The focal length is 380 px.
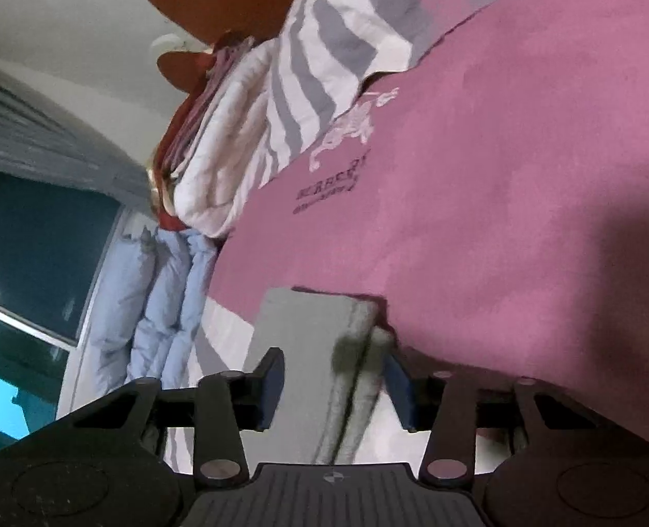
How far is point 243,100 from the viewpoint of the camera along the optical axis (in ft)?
2.83

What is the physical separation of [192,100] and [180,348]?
0.61m

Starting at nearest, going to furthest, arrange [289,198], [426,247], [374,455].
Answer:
1. [374,455]
2. [426,247]
3. [289,198]

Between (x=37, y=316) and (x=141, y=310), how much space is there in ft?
3.85

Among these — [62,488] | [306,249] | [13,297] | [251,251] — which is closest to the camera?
[62,488]

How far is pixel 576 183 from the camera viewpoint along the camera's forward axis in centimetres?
11.5

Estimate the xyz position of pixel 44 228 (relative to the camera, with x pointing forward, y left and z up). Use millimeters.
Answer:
(1547, 1397, 177)

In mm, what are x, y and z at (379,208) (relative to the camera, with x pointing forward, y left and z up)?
(253, -36, 36)

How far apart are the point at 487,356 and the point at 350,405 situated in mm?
77

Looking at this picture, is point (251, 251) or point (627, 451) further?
point (251, 251)

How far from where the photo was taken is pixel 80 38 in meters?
1.12

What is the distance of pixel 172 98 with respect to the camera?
4.962ft

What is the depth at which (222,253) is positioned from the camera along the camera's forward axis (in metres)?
0.88

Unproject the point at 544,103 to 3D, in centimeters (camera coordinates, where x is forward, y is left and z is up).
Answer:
(13.8, -9.5, 7.0)

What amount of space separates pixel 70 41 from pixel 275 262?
1.55 m

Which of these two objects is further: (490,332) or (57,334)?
(57,334)

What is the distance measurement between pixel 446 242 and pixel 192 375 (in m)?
0.62

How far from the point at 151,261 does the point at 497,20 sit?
33.68 inches

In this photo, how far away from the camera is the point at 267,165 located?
0.70 m

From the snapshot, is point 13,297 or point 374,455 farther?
point 13,297

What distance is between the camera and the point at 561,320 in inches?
4.25

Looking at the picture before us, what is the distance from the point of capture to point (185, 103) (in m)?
0.87

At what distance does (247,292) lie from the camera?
0.51 metres
